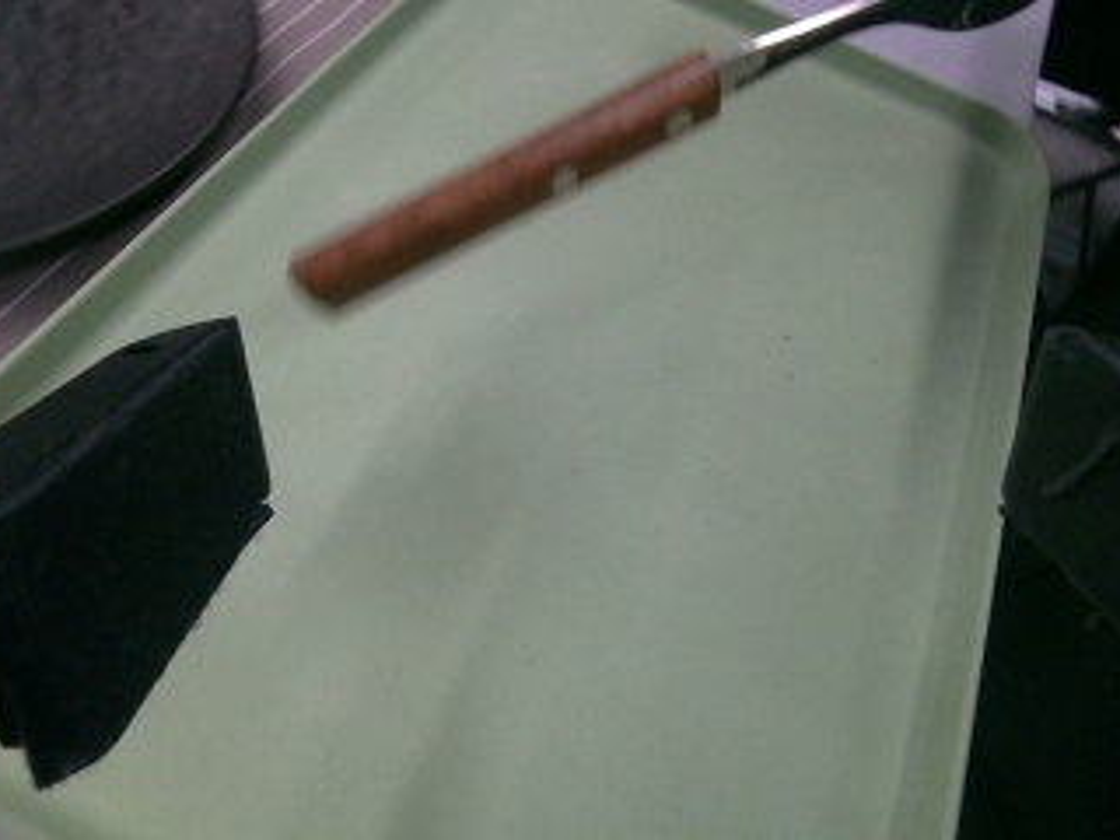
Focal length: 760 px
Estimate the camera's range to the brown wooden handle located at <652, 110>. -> The camera is 15.2 centimetres from the brown wooden handle located at <652, 110>.
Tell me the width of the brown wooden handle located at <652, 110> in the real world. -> 1.1 centimetres or so.
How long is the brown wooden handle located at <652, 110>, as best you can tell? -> About 9.3 centimetres, I think.
